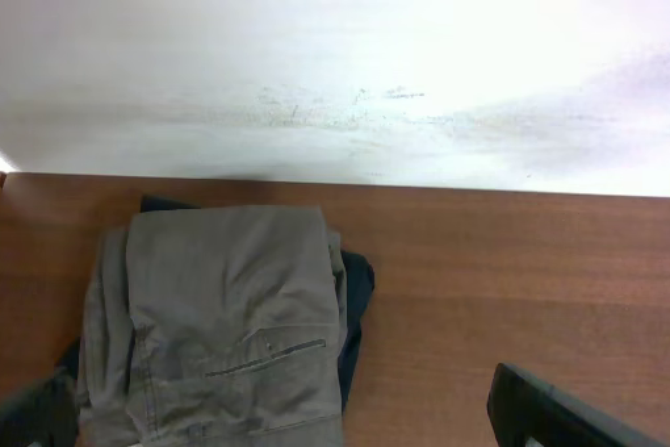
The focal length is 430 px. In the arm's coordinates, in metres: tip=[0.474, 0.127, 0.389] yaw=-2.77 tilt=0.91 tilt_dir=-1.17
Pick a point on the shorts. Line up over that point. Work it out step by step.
Shorts: at (226, 328)
Going straight down, the gripper lands at: (296, 429)
Gap right in the image: about -0.069 m
Gap up in the image: about 0.091 m
Image right, in the arm's axes = (cos(yaw), sin(yaw)) = (cos(-2.77), sin(-2.77)) = (-0.932, -0.363)
Image up, in the arm's axes = (-sin(yaw), cos(yaw)) = (0.363, -0.932)
Move = gap right * image right + gap up * image up = -0.069 * (-0.932, -0.363) + 0.091 * (0.363, -0.932) = (0.097, -0.060) m
Target = tip + move = (0.474, 0.127) + (0.097, -0.060) = (0.571, 0.067) m
Distance to move = sqrt(0.097^2 + (-0.060)^2) = 0.114 m
Already lined up (within 0.02 m)? 0.114 >= 0.02, so no
